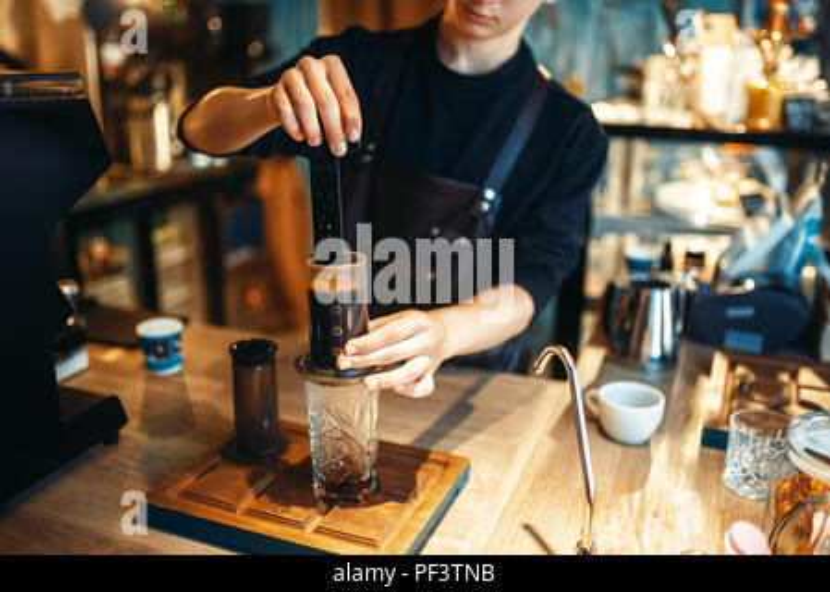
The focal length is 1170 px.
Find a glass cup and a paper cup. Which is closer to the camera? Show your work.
Glass cup: at (342, 439), depth ≈ 127.3 cm
Paper cup: at (161, 345), depth ≈ 161.0 cm
Comparison: 127.3 < 161.0
Answer: glass cup
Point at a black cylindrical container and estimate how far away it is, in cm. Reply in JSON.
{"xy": [256, 398], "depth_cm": 134.5}
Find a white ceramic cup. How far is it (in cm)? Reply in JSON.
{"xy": [627, 411], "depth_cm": 141.9}
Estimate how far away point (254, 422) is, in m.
1.346
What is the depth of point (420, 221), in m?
1.740
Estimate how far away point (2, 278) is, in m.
1.279
